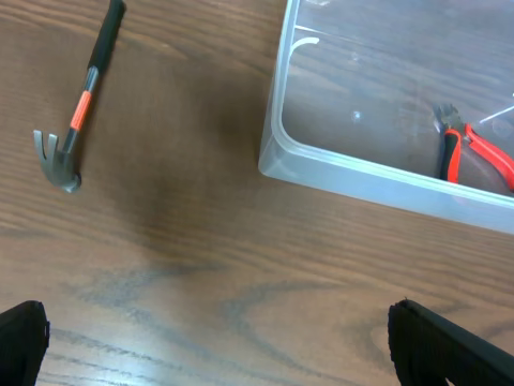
gripper advance to level with the container at (383, 59) (centimeters) ... 31
finger alignment to the container at (383, 59) (centimeters) ... right by 17; up by 4
